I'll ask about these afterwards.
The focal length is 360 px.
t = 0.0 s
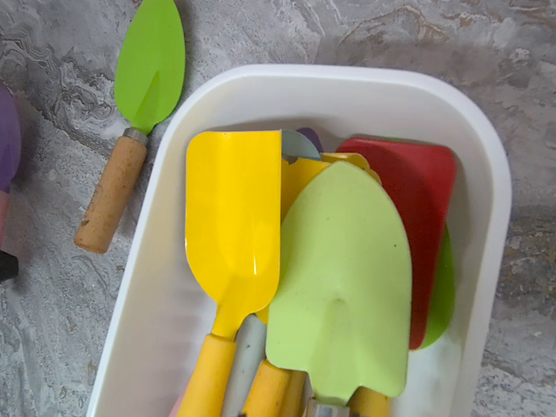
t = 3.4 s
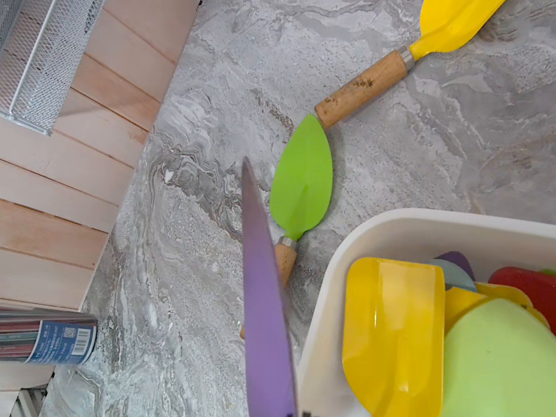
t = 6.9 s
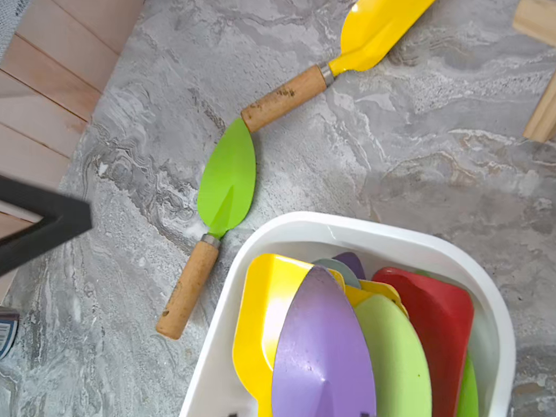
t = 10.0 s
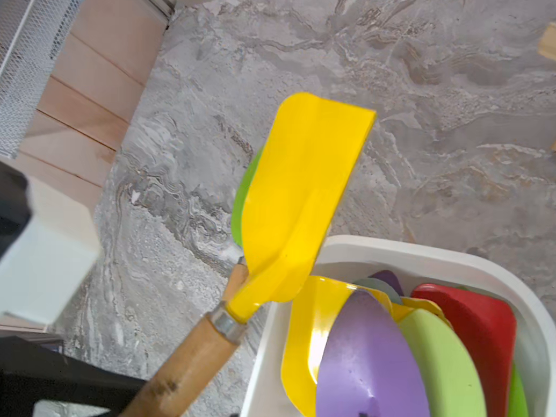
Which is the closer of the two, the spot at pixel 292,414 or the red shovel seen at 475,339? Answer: It looks like the red shovel seen at 475,339 is nearer.
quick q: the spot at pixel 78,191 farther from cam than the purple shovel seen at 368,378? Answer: Yes.
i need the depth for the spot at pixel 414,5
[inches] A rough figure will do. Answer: About 13 inches from the camera.
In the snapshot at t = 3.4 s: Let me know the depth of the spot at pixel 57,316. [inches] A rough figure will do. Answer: Depth: 19 inches.
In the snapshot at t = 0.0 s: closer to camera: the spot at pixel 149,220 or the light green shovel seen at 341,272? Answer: The light green shovel seen at 341,272 is closest.
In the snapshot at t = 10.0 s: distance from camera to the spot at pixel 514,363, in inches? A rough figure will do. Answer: The camera is 7 inches from the spot at pixel 514,363.
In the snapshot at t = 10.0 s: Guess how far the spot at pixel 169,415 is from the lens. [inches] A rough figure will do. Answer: Maybe 7 inches.
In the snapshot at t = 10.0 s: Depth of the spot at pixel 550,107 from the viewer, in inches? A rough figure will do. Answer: About 9 inches from the camera.
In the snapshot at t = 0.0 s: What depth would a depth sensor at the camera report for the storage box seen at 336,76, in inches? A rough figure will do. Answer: It's 6 inches away.
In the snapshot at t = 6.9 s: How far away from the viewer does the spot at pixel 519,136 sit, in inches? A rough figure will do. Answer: Estimated at 9 inches.
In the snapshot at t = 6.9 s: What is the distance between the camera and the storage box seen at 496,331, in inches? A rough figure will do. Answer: Close to 6 inches.
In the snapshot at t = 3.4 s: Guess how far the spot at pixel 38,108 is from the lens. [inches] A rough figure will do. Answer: 18 inches.
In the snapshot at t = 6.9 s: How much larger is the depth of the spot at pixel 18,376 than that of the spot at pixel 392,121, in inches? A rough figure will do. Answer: About 7 inches further away.
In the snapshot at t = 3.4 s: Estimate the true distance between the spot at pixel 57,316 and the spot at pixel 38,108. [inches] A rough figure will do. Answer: Roughly 10 inches in a straight line.
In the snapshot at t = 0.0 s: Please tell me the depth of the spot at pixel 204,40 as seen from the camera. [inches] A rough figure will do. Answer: It's 11 inches away.
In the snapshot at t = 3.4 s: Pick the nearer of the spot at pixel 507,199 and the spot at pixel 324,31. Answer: It looks like the spot at pixel 507,199 is nearer.
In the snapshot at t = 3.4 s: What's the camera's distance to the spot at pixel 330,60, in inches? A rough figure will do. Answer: Around 15 inches.
